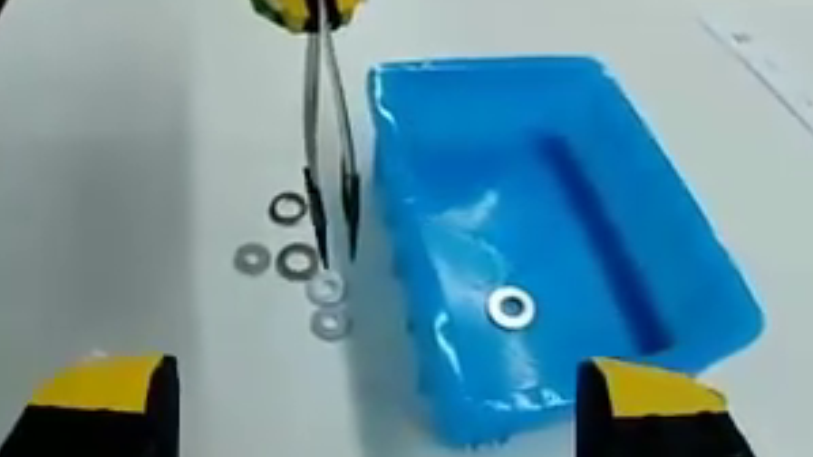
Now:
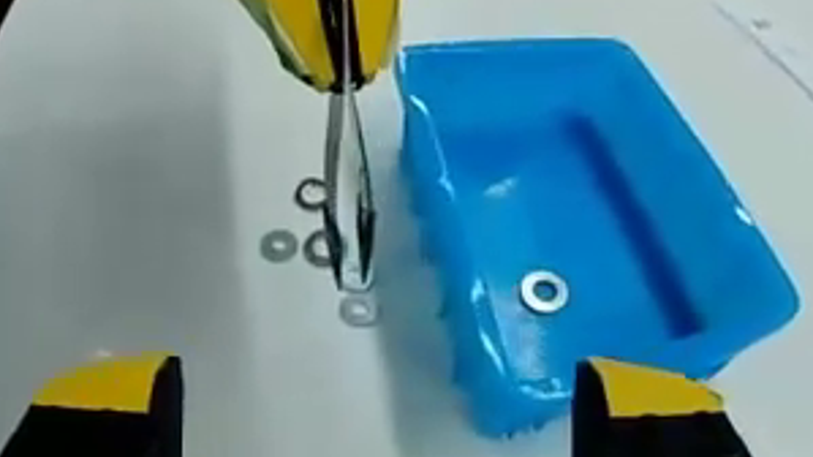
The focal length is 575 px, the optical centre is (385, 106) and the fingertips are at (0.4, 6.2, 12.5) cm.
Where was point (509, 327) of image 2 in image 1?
[475, 342]
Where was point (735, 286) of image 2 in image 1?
[703, 304]
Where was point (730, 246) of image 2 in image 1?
[698, 264]
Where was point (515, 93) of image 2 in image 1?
[489, 111]
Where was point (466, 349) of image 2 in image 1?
[431, 363]
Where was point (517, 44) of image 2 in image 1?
[494, 62]
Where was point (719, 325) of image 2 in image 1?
[686, 341]
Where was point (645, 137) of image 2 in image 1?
[618, 156]
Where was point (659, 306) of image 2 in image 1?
[627, 322]
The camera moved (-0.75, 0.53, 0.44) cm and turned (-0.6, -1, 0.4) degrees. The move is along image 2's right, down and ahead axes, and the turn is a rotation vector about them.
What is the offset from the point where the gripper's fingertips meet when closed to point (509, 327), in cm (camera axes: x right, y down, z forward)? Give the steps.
Same point in image 1: (475, 342)
Lens distortion: too large to triangulate
Depth ≈ 21.0 cm
Right of the camera ≈ 4.9 cm
Down from the camera ≈ 8.7 cm
From the fingertips = (right, down, depth) - fingertips = (4.9, 8.7, 21.0) - (0.4, 6.2, 12.5) = (4.5, 2.5, 8.5) cm
Is that point where the fingertips would close? no
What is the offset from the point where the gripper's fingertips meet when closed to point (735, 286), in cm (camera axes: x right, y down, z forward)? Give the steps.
Same point in image 1: (703, 304)
Lens distortion: too large to triangulate
Depth ≈ 18.8 cm
Right of the camera ≈ 13.8 cm
Down from the camera ≈ 7.1 cm
From the fingertips = (right, down, depth) - fingertips = (13.8, 7.1, 18.8) - (0.4, 6.2, 12.5) = (13.4, 0.9, 6.3) cm
Is that point where the fingertips would close? no
